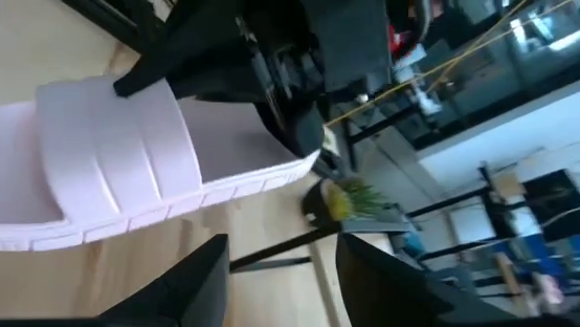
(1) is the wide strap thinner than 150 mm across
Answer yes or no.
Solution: Yes
